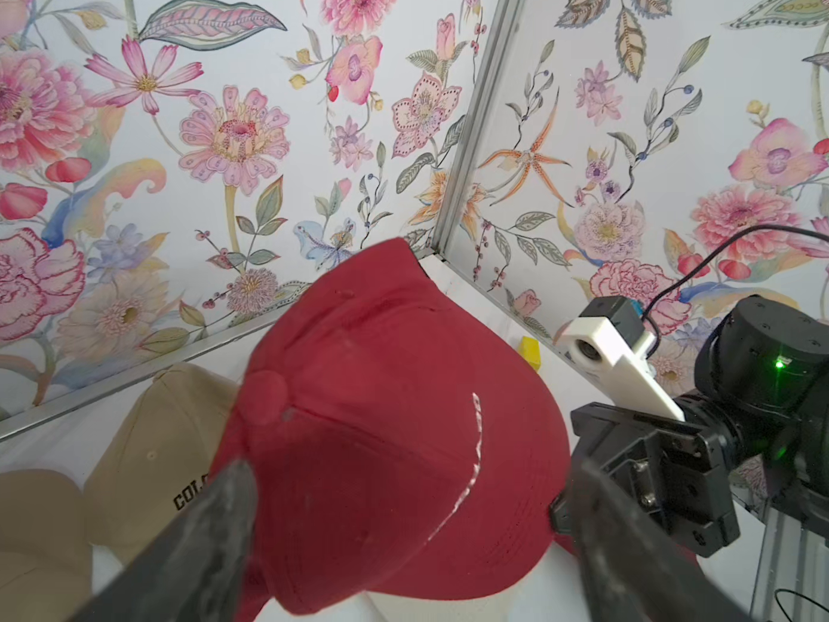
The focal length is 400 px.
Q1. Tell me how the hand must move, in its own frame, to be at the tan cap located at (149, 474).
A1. 10.1 inches to the left; 10.6 inches down; 7.8 inches forward

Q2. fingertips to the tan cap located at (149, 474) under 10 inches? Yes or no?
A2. no

